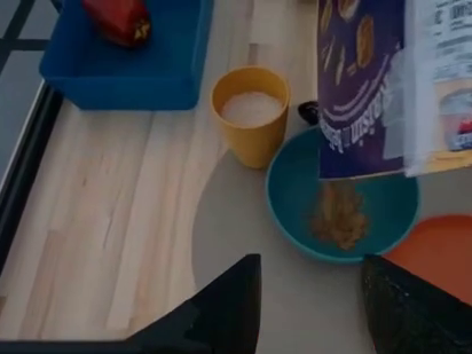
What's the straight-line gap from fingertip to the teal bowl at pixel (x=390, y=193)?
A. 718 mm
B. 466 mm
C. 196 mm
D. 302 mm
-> D
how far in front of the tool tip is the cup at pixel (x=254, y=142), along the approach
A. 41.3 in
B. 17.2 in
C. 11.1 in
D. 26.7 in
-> C
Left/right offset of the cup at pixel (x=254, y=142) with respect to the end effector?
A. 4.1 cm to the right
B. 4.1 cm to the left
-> B
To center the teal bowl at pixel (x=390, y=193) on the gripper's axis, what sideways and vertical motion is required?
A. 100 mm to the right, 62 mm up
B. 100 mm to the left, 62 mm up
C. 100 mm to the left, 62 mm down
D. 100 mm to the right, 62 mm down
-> D
